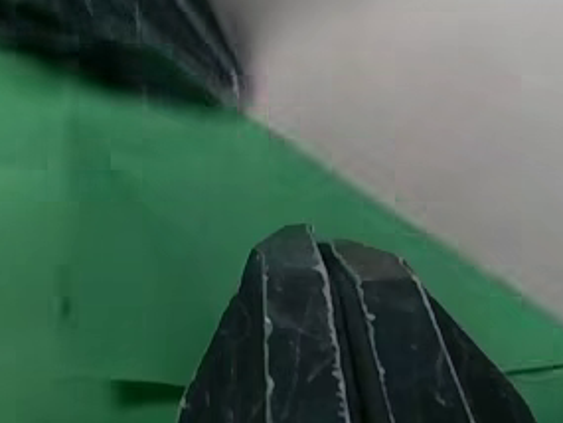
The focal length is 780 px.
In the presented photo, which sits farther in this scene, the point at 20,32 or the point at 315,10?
the point at 315,10

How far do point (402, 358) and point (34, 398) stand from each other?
53 mm

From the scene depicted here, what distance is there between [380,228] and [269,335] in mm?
54

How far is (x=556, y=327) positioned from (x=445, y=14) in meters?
0.062

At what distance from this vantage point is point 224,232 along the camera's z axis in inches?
4.51

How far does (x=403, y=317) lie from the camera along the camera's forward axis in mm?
72

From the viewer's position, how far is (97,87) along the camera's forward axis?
12.7 cm

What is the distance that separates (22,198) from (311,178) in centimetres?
4.5

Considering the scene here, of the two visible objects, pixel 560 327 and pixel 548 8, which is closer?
pixel 560 327

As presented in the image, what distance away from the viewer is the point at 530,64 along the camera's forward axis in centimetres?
13.7

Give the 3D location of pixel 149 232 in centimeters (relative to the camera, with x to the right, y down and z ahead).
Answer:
(-1.9, 0.3, 11.2)

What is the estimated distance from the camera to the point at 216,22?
12.7 centimetres

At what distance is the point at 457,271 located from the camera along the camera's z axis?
0.377 ft

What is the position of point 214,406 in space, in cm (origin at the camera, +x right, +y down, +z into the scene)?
(-0.6, 1.7, 6.8)

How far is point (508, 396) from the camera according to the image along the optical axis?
0.070m

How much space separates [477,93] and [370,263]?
0.064 m

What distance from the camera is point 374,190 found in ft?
0.399

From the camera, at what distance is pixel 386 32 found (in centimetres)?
14.0

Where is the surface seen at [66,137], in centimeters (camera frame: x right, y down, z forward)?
(-3.4, -1.2, 12.2)

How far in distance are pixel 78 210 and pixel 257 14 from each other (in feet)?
0.168

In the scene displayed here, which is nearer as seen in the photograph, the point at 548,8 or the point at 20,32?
the point at 20,32
